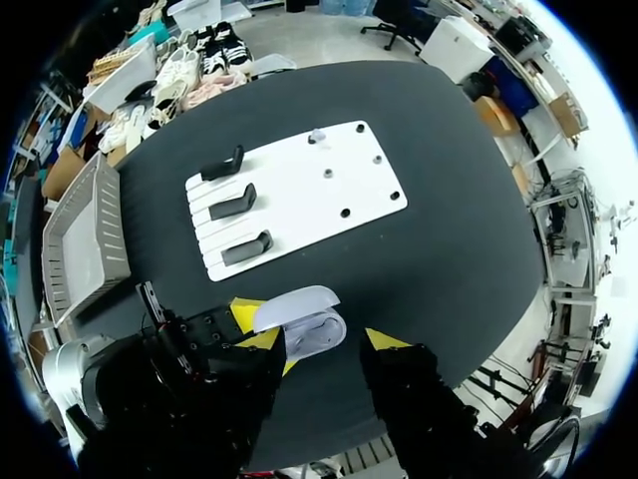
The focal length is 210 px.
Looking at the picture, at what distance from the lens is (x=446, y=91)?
33.9cm

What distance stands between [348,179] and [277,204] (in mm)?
103

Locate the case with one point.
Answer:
(304, 321)

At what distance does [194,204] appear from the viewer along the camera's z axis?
9.99 inches

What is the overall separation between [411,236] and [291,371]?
264mm

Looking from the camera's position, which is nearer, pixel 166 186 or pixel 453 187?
pixel 166 186

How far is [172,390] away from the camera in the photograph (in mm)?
97

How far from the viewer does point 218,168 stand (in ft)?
0.782

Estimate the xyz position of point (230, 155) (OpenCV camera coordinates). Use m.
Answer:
(-0.140, -0.144, 0.273)

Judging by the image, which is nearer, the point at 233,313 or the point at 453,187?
the point at 233,313

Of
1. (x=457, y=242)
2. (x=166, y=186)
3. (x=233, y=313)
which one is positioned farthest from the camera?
(x=457, y=242)

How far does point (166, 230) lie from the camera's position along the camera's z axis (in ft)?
0.838

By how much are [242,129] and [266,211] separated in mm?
153

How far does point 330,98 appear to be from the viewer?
29.8 cm

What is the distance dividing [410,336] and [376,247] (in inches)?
5.83

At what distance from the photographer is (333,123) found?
0.294 metres

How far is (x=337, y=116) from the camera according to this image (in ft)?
0.972

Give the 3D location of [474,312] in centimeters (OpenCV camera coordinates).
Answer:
(27.5, 11.4, 30.1)
